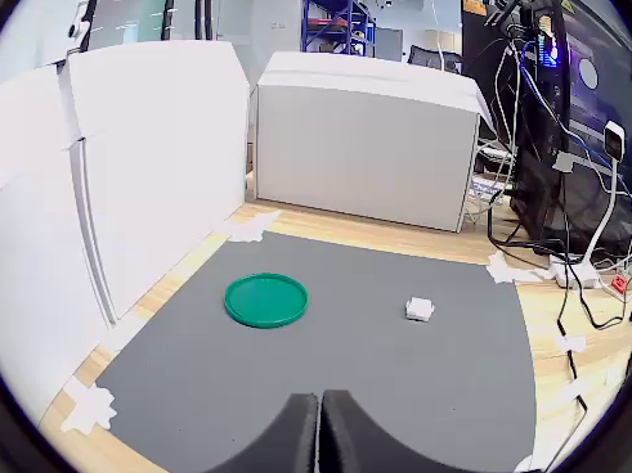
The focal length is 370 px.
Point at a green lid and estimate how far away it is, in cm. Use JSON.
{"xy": [264, 300], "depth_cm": 36.5}
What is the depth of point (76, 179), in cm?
22.9
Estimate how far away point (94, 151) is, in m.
0.25
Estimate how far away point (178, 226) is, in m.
0.41
